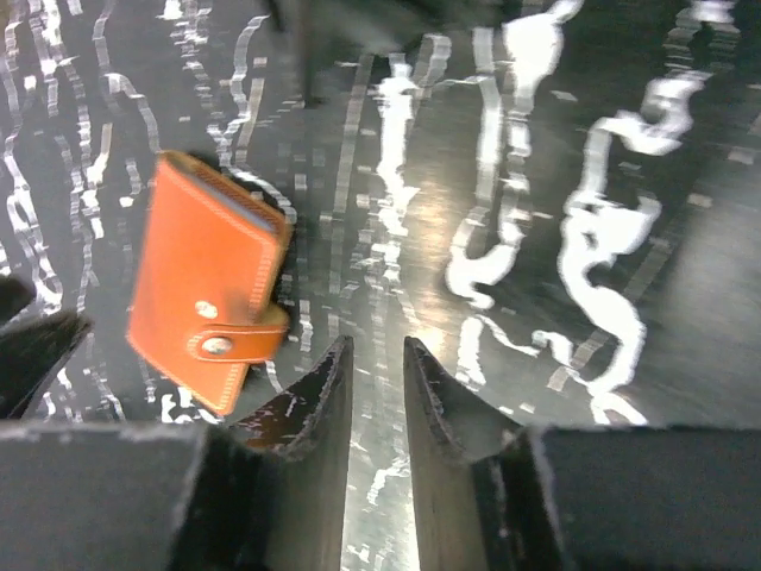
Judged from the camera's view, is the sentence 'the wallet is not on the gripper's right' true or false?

true

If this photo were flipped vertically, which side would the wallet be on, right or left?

left

